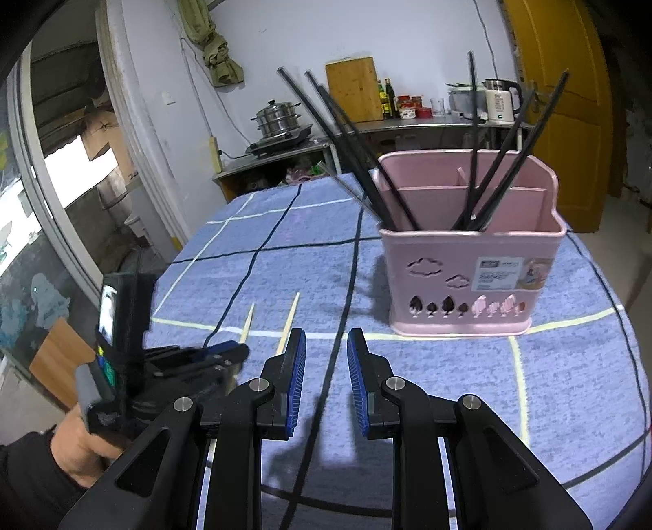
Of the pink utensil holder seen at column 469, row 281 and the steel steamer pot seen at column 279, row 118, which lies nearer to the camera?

pink utensil holder

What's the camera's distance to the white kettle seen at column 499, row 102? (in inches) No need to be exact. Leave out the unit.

29

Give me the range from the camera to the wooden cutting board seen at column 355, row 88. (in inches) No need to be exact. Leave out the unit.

47

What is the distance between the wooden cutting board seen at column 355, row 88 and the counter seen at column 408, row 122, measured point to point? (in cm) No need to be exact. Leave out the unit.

46

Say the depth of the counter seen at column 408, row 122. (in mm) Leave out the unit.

1042

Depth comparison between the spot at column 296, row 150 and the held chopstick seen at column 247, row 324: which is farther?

spot at column 296, row 150

